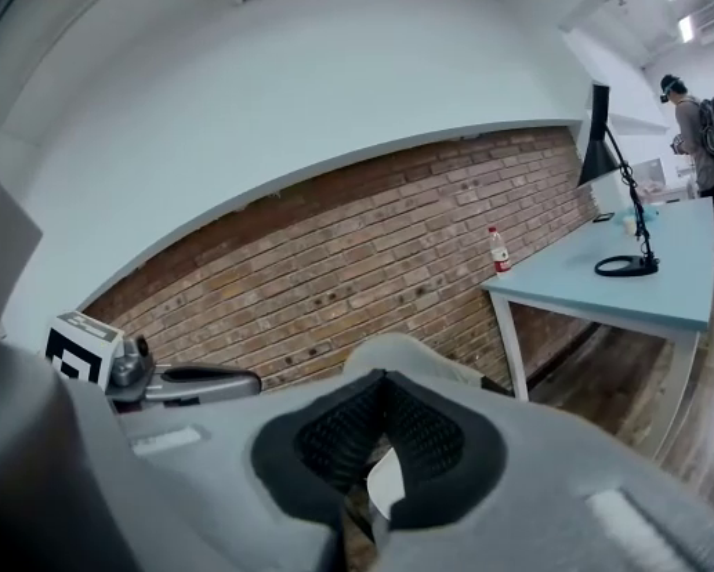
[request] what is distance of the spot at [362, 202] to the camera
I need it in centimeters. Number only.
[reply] 79.8
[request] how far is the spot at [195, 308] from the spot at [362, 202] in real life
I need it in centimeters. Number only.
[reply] 85.2
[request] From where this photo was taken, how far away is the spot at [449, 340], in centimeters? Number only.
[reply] 87.0
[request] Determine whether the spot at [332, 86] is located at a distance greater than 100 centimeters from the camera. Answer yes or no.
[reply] No.
